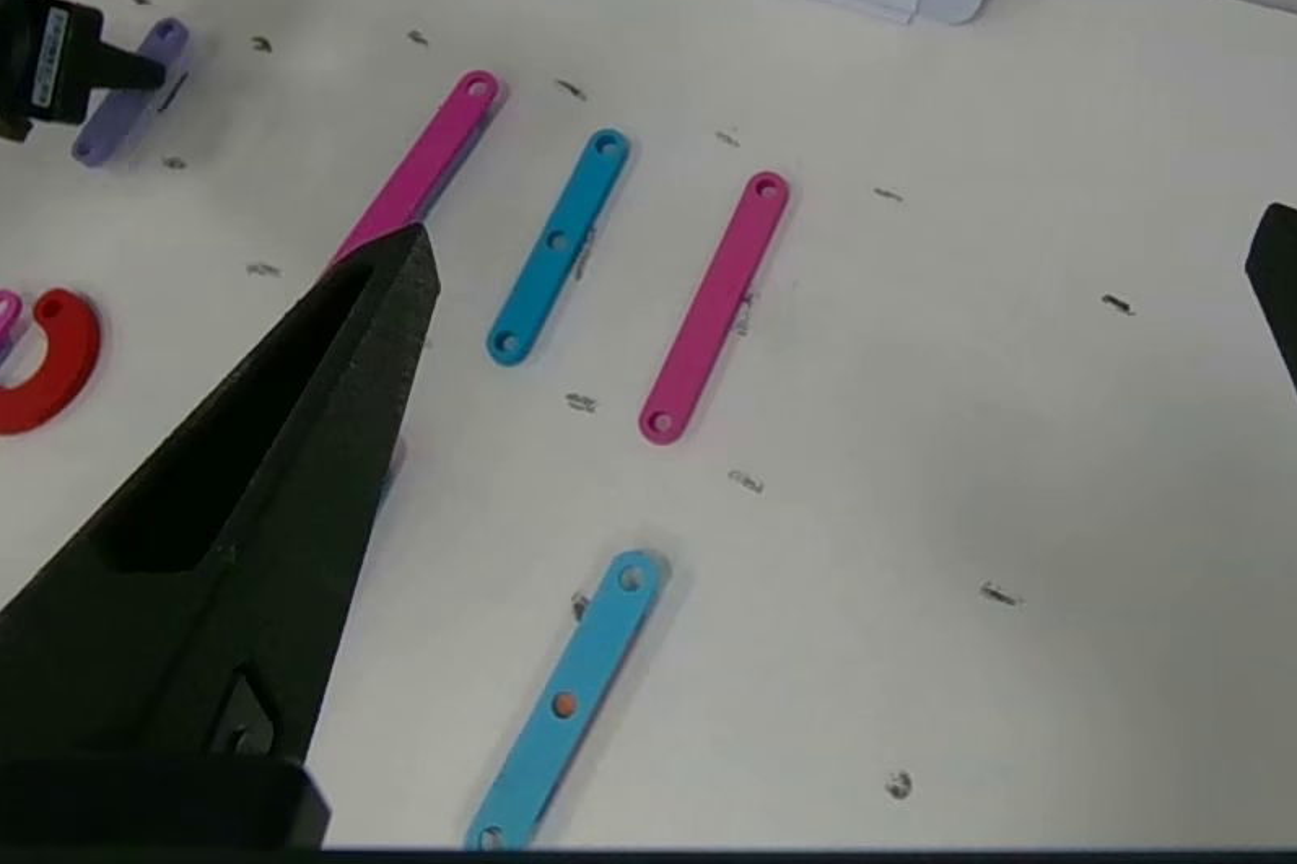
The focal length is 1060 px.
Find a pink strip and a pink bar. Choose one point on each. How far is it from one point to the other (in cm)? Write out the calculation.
Pink strip: at (698, 345), depth ~ 43.8 cm
Pink bar: at (402, 202), depth ~ 48.0 cm
Offset in the image plane ~ 15.1 cm
Depth offset = 48.0 - 43.8 = 4.2 cm
Total distance = sqrt(offset in the image plane**2 + depth offset**2) = sqrt(15.1**2 + 4.2**2) = 15.7 cm
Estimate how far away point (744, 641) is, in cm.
39.3
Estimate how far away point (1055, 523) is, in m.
0.397
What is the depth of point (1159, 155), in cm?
45.5
